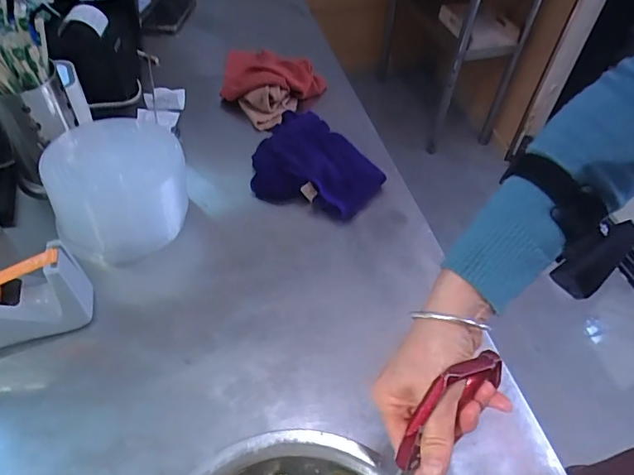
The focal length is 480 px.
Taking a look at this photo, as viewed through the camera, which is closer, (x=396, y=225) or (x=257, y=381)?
(x=257, y=381)

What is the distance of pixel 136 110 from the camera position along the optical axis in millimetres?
823

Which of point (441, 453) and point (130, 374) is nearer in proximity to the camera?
point (441, 453)

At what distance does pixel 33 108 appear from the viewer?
2.017 feet

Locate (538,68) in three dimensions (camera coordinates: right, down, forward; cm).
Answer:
(81.8, -62.6, 176.5)

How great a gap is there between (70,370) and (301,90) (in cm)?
59.0

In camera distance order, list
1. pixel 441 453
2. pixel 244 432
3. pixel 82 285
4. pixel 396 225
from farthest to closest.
pixel 396 225 > pixel 82 285 > pixel 244 432 > pixel 441 453

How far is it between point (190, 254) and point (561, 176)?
0.47m

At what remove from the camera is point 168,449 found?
1.571ft

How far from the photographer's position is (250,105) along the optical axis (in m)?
0.84

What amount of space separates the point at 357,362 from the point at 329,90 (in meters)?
0.56

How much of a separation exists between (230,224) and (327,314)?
200 mm

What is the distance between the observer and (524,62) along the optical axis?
1780mm

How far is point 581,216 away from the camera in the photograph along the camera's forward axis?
356 millimetres

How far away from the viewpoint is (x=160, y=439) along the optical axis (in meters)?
0.48

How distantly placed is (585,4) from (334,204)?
4.421 feet

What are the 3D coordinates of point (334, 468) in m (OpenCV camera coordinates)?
(0.016, 0.212, 0.437)

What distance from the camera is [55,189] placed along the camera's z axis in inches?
23.58

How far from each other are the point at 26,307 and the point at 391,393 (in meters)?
0.41

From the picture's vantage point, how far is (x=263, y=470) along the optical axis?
1.417 ft

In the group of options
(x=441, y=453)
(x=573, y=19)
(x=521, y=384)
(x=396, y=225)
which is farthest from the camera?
(x=573, y=19)

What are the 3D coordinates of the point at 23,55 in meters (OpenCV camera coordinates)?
(-0.330, -0.204, 0.537)
